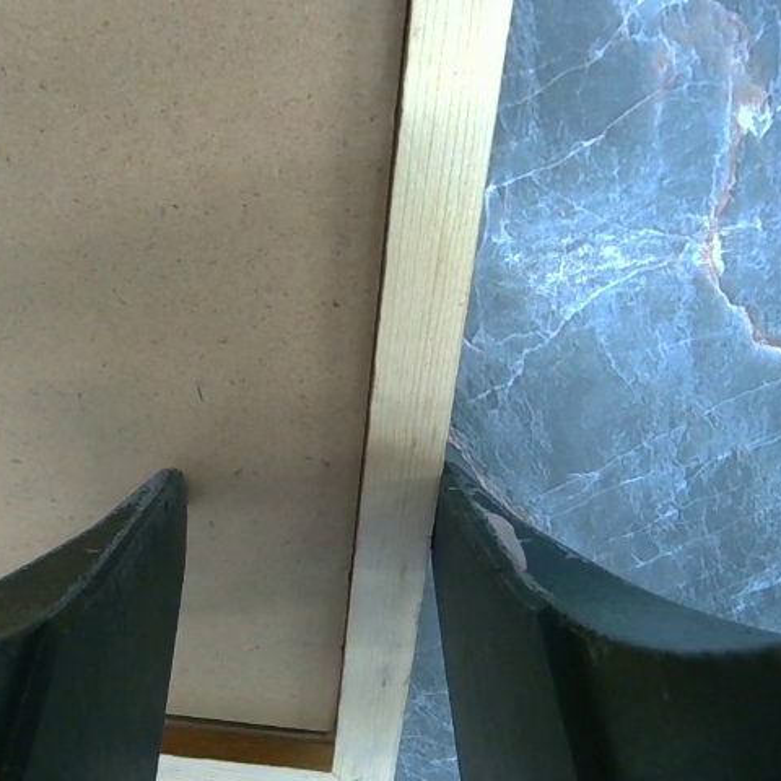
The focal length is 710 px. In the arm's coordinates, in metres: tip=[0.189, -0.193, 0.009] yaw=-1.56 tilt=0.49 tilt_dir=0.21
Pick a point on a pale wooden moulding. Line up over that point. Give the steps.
Pale wooden moulding: at (428, 324)
Spot straight below the gripper: (309, 471)
Offset right in the picture ≈ 0.023 m
Offset up in the picture ≈ 0.038 m
Picture right, in the arm's axes = (cos(yaw), sin(yaw)) = (cos(-1.56), sin(-1.56)) = (0.011, -1.000)
Picture up, in the arm's axes = (-sin(yaw), cos(yaw)) = (1.000, 0.011)
Move = offset right · picture right + offset up · picture up = 0.023 · (0.011, -1.000) + 0.038 · (1.000, 0.011) = (0.038, -0.023) m
Target = tip + move = (0.189, -0.193) + (0.038, -0.023) = (0.227, -0.216) m
Distance to move = √(0.038² + (-0.023)²) = 0.044 m
Lined up before the move (within 0.02 m)? 0.044 ≥ 0.02, so no
